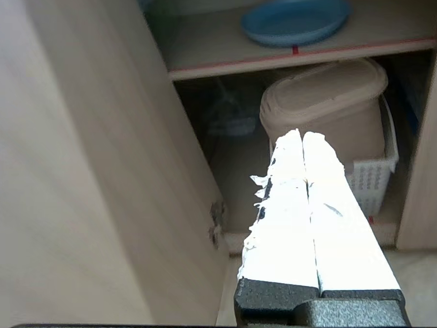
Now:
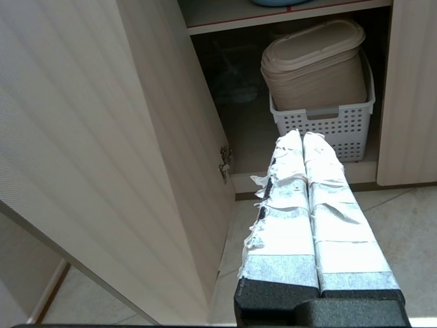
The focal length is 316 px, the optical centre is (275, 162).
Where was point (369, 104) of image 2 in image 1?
[391, 161]
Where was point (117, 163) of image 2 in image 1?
[55, 296]
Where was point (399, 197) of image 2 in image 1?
[421, 261]
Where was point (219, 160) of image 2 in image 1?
[209, 222]
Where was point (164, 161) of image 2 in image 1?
[132, 260]
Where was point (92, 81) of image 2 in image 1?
[8, 195]
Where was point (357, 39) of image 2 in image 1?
[378, 86]
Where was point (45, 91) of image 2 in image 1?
out of view
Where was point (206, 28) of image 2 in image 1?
[193, 73]
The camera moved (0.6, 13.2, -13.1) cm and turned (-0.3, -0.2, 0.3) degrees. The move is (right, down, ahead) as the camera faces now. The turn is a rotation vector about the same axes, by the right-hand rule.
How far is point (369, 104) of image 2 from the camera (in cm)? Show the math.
Same point in image 1: (391, 161)
Lens distortion: small
Without the rotation = (391, 161) rotated by (0.3, 0.2, -0.3) degrees = (392, 159)
Parallax in y = 159 - 104 = 55 px
Pixels from centre = 159 - 162 = -3 px
Depth = (focal length · move down - pixels from centre · move ahead) / parallax = (316 · 13.2 - (-3) · (-13.1)) / 55 = (4171.2 - 39.3) / 55 = 4131.9 / 55 = 75.1 cm
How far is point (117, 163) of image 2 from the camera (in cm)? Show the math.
Same point in image 1: (55, 296)
Lens distortion: small
Without the rotation = (55, 296) rotated by (0.3, 0.2, -0.3) degrees = (58, 295)
Parallax in y = 295 - 163 = 132 px
Pixels from centre = 295 - 162 = 133 px
Depth = (focal length · move down - pixels from centre · move ahead) / parallax = (316 · 13.2 - 133 · (-13.1)) / 132 = (4171.2 - (-1742.3)) / 132 = 5913.5 / 132 = 44.8 cm
